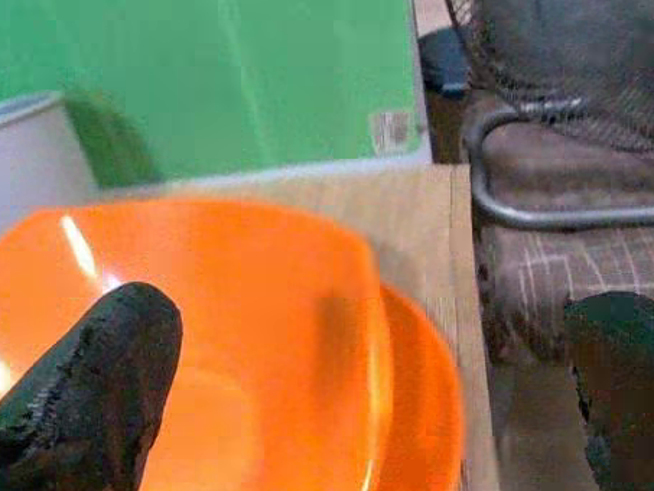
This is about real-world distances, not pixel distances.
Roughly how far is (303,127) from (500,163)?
0.43 metres

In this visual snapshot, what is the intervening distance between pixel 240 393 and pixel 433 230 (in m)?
0.12

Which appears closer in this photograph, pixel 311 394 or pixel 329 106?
pixel 311 394

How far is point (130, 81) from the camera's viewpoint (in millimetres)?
303

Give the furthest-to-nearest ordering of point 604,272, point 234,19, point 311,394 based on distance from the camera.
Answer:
1. point 604,272
2. point 234,19
3. point 311,394

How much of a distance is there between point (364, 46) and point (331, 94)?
1.21 inches

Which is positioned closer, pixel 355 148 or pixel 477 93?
pixel 355 148

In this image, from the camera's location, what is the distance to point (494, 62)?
61.6 cm

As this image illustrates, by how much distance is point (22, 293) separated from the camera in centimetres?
23.2

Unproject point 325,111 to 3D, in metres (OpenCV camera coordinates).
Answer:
(-0.001, -0.069, 0.305)

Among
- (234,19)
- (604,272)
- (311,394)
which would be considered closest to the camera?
(311,394)

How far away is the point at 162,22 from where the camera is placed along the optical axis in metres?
0.28

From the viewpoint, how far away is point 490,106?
0.70 m

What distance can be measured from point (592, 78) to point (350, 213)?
0.40 meters

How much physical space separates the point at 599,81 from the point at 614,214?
136 mm

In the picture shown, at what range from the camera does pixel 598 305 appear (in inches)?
3.51

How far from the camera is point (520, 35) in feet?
1.83

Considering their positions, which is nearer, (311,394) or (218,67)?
(311,394)

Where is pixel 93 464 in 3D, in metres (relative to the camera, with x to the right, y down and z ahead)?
(-0.027, 0.025, 0.066)

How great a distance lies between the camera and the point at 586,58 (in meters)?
0.55

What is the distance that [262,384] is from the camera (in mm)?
214

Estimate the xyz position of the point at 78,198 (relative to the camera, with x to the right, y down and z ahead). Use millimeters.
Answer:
(-123, -23, 289)

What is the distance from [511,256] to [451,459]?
45.8cm
